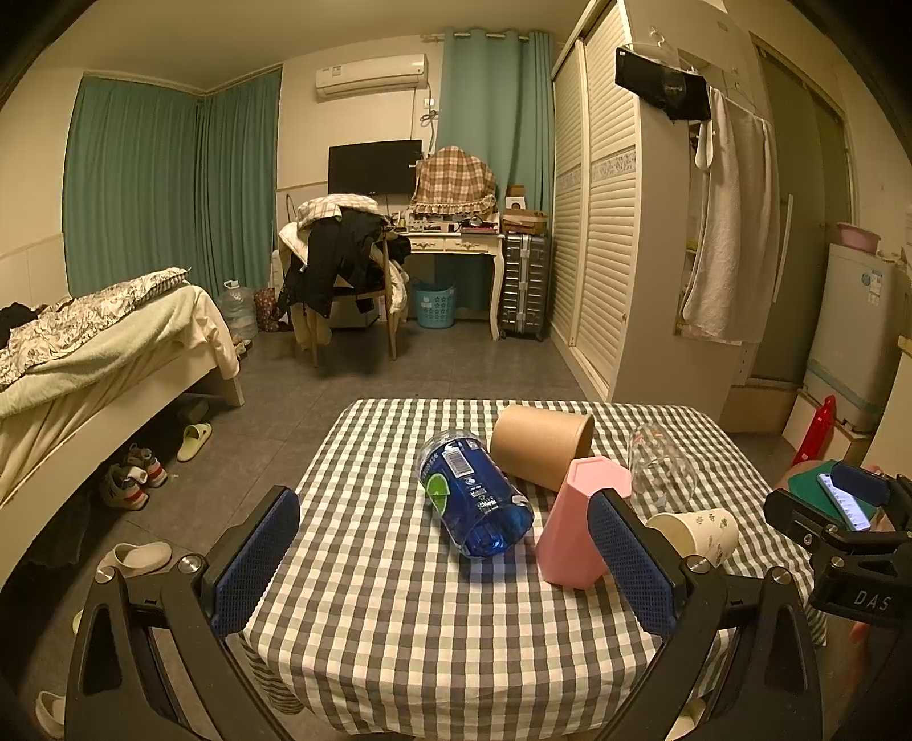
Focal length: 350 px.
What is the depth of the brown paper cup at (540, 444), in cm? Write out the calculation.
Actual size ≈ 7.3 cm
Endpoints: (535, 483), (545, 409)
Size in the image = sqrt((545 - 535)^2 + (483 - 409)^2) = 75 px
Distance = focal length * actual size / size in the image = 350 * 7.3 / 75 = 34.1 cm
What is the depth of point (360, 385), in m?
1.750
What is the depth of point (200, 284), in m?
2.829
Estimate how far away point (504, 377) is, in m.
1.846
